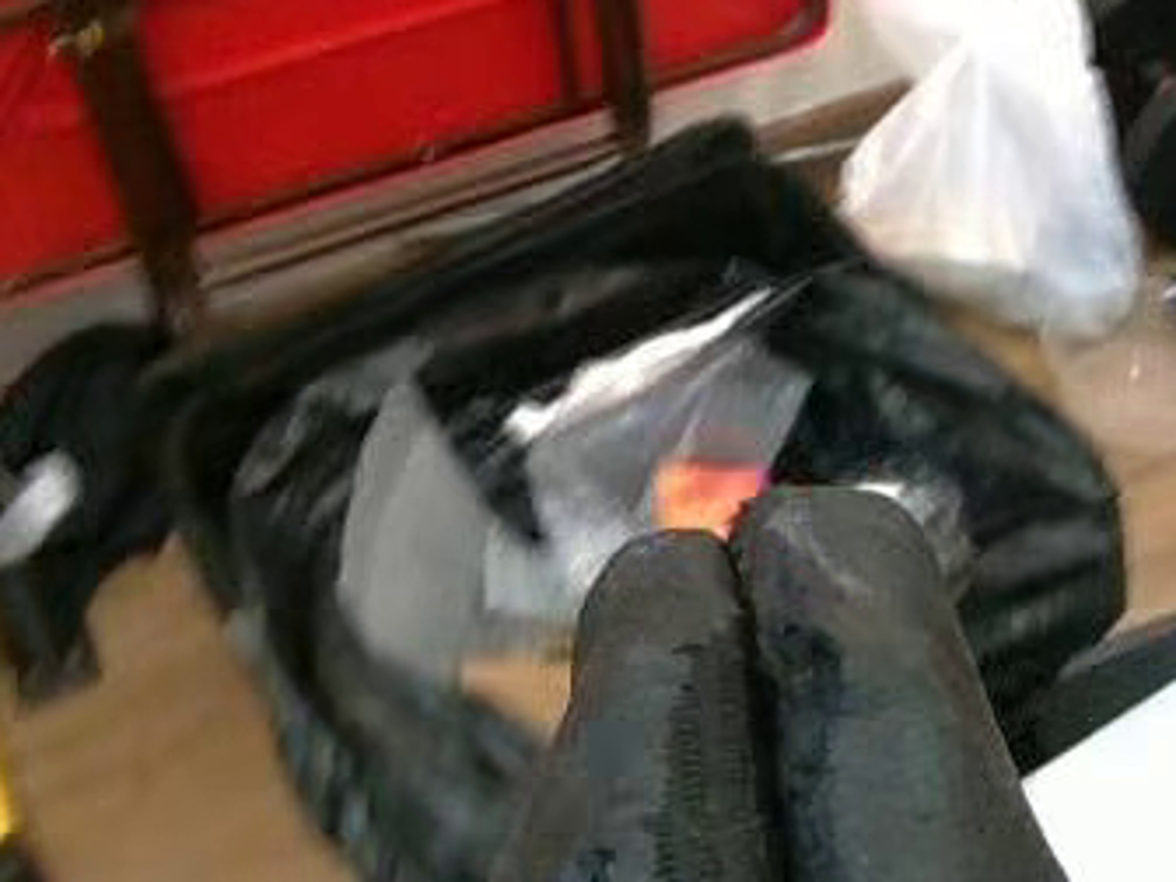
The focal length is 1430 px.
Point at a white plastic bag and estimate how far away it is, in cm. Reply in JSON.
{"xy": [981, 187], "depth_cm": 124.4}
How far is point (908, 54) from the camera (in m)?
1.28
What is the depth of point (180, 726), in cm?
103.8
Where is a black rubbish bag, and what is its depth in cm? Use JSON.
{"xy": [407, 768], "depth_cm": 69.6}
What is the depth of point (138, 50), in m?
1.01
